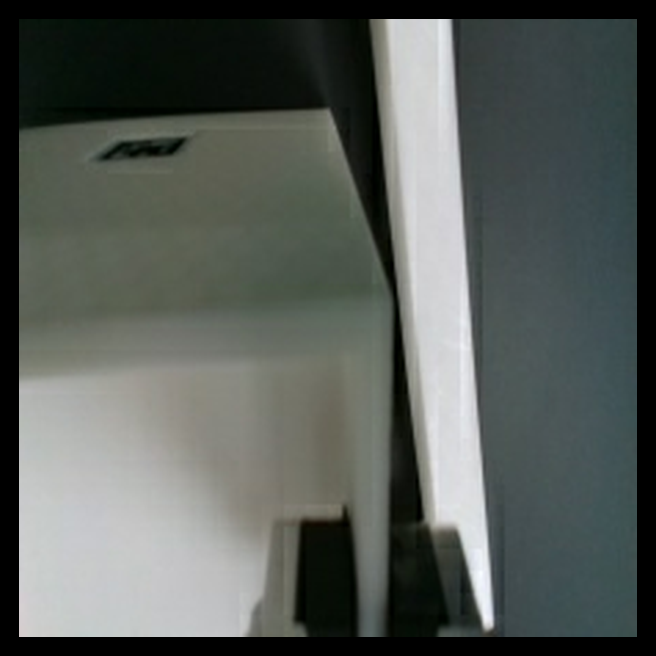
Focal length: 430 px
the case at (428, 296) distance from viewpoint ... 15.9 centimetres
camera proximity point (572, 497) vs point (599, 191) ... Point (599, 191)
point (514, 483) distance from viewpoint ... 21.4 centimetres
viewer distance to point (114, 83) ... 16.1 centimetres
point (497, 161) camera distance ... 18.1 centimetres
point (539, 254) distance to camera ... 19.1 centimetres
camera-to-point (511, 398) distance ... 20.4 centimetres
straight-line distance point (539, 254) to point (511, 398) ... 3.9 centimetres
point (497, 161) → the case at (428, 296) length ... 5.1 centimetres
